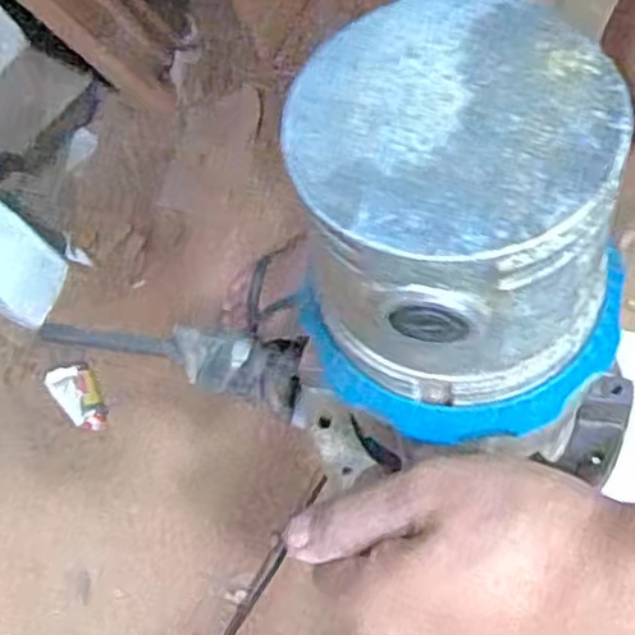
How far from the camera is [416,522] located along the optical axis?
261 mm

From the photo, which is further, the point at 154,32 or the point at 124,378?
the point at 154,32

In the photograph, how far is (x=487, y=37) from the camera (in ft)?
0.753

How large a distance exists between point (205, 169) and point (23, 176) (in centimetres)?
26.0

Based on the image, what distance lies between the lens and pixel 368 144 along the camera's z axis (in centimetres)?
22.1

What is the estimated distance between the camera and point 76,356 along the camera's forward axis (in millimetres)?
1097

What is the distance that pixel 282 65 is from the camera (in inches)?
48.86

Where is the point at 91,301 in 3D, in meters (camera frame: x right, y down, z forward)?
(-0.313, -0.023, 1.125)

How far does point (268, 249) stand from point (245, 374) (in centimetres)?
73.3

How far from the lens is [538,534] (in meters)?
0.241

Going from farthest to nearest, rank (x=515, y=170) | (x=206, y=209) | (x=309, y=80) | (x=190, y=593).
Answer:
1. (x=206, y=209)
2. (x=190, y=593)
3. (x=309, y=80)
4. (x=515, y=170)

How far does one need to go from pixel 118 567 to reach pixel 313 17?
2.804ft

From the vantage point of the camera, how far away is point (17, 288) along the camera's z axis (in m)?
1.063

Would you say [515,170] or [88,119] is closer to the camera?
[515,170]

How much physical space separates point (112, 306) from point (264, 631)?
0.463 meters

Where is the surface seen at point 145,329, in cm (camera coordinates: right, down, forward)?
(-23.3, 1.6, 110.3)

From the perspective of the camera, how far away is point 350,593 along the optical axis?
270 millimetres

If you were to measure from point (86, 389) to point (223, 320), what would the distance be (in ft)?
0.673

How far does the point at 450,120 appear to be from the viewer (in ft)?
0.722

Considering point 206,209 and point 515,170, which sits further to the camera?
point 206,209

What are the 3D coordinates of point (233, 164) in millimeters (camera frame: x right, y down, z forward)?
(-124, -226, 1190)

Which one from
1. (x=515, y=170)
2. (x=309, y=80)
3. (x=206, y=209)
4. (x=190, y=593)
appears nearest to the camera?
(x=515, y=170)

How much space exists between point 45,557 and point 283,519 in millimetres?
303
